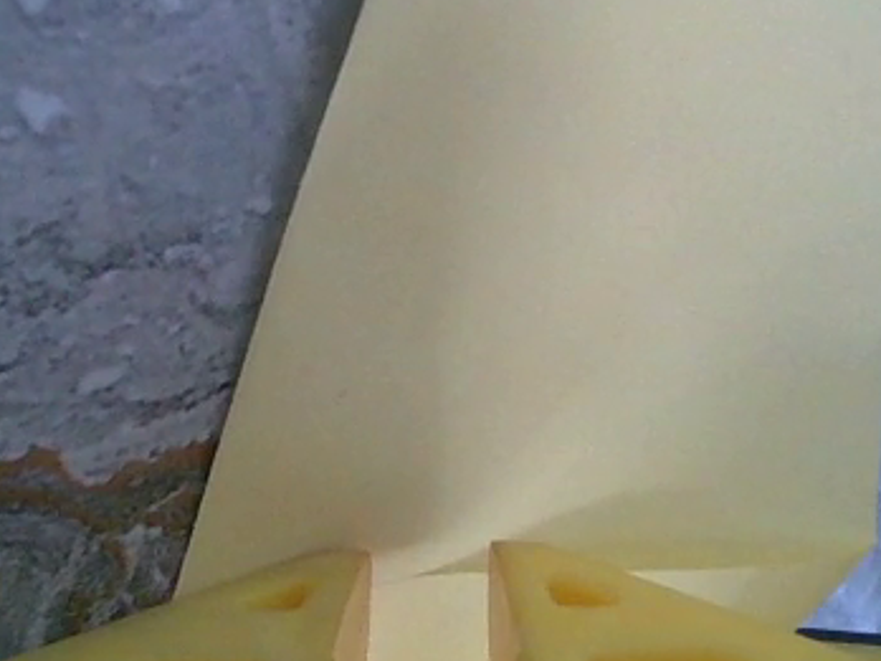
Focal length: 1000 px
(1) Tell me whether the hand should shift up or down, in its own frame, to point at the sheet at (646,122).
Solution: Up
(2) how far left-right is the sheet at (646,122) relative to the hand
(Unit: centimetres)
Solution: Right: 2.1 cm
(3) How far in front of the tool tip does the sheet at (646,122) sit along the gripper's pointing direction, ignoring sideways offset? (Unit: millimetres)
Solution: 20 mm
